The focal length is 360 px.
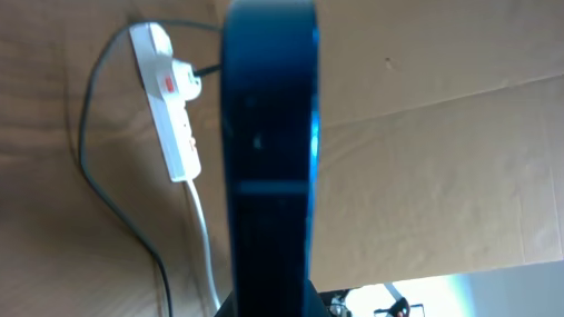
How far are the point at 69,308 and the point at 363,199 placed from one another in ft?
2.33

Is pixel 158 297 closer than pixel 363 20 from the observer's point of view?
Yes

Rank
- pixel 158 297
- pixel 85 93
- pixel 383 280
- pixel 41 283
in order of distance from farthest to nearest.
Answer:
pixel 383 280 > pixel 158 297 > pixel 85 93 > pixel 41 283

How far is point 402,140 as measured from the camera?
2.787ft

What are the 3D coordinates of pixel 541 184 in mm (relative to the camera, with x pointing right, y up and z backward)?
(583, -58, -808)

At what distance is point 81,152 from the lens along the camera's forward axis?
12.84 inches

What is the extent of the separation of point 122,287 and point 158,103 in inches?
9.03

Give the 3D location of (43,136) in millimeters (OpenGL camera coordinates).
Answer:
(-192, 18, -288)

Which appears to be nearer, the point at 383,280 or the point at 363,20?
the point at 363,20

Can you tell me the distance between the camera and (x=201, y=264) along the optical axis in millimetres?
513

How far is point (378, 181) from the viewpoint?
0.87 metres

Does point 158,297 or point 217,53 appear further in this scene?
point 217,53

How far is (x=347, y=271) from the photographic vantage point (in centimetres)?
92.1

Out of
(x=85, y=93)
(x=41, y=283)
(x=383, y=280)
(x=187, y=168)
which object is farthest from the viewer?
(x=383, y=280)

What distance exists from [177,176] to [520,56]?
75.8 centimetres

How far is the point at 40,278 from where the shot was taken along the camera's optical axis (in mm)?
255

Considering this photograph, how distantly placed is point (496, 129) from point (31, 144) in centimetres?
86.1

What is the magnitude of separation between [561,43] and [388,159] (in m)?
0.42

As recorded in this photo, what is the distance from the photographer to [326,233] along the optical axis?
3.006 feet

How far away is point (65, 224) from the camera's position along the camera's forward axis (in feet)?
0.95

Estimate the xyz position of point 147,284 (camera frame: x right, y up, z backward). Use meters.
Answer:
(-0.144, -0.134, -0.379)

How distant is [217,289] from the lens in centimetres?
54.6

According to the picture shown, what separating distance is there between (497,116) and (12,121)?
871 mm
